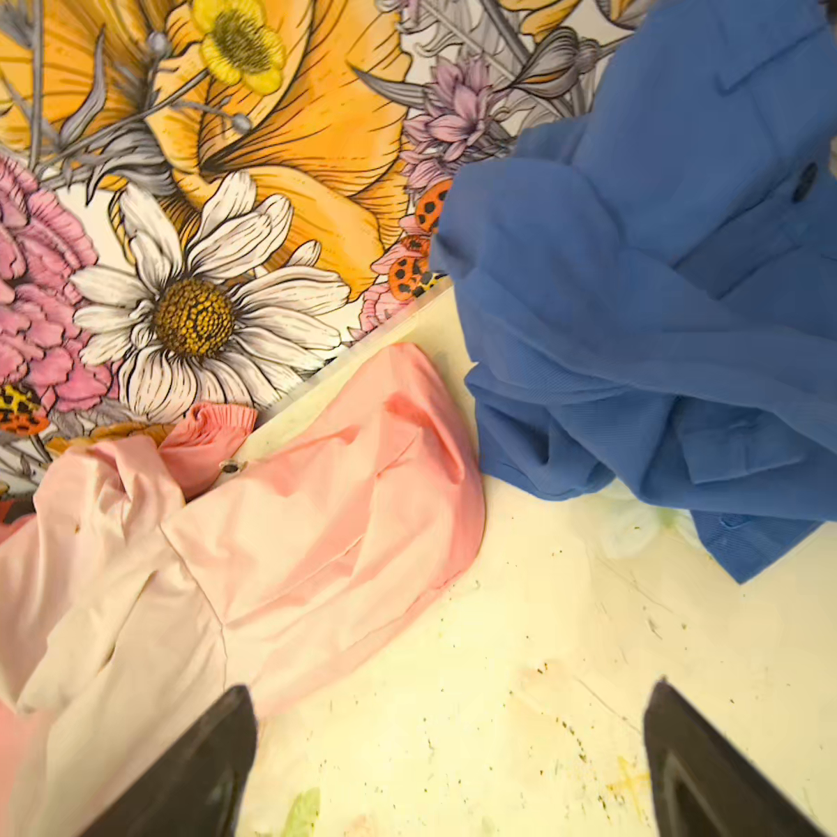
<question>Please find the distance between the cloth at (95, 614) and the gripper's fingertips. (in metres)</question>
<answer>0.431m</answer>
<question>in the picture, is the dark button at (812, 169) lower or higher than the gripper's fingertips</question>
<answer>higher</answer>
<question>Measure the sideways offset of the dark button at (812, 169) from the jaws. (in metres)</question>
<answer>right: 0.222m</answer>
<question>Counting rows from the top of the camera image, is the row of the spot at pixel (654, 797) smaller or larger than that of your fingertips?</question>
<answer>larger</answer>
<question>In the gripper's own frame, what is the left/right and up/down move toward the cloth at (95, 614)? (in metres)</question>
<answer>left: 0.294m; down: 0.212m</answer>
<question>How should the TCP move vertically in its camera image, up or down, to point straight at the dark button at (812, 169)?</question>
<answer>up</answer>
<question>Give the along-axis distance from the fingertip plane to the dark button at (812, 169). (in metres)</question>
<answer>0.256m</answer>
